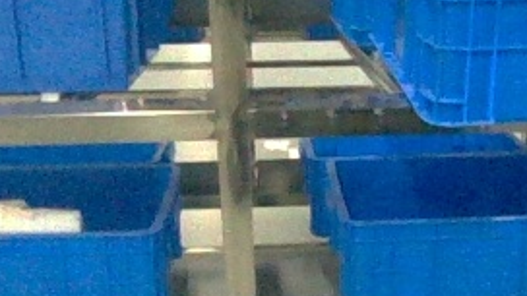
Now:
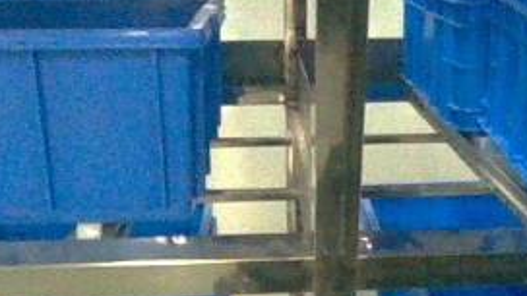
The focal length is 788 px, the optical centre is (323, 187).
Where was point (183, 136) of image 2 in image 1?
[119, 25]
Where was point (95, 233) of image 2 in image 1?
[55, 98]
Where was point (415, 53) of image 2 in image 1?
out of view
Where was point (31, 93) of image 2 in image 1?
out of view
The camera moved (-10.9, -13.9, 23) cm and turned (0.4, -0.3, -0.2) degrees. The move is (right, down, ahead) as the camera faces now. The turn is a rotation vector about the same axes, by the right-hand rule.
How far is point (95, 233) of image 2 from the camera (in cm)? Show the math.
In image 1: (55, 98)
Lens distortion: small
Without the rotation = (55, 98) rotated by (-0.4, 0.3, 0.2) degrees = (60, 103)
Disparity in y = 103 - 233 = -130 px
Pixels from centre = 103 - 187 = -84 px
Depth = (focal length * move down - pixels from centre * move ahead) / disparity = (788 * (-13.9) - (-84) * 23) / (-130) = (-10953.2 - (-1932)) / (-130) = -9021.2 / (-130) = 69.4 cm
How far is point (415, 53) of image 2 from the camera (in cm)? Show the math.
In image 1: out of view, so can't triangulate
Estimated depth: about 119.5 cm
